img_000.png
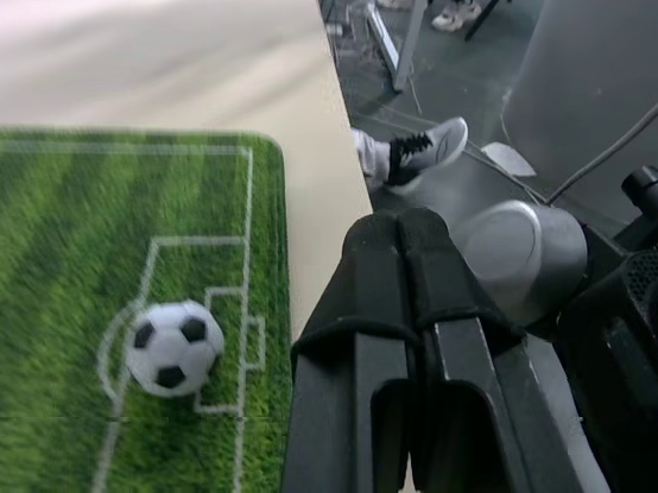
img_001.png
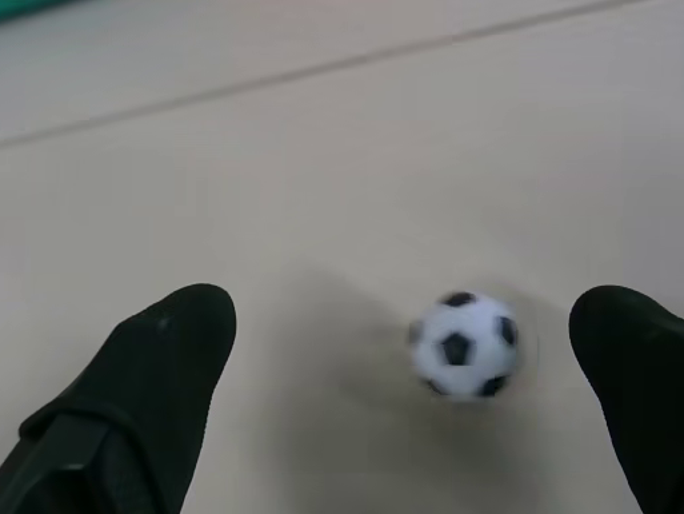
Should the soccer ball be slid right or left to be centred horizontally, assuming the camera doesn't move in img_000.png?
right

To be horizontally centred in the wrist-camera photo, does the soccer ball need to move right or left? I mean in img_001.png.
left

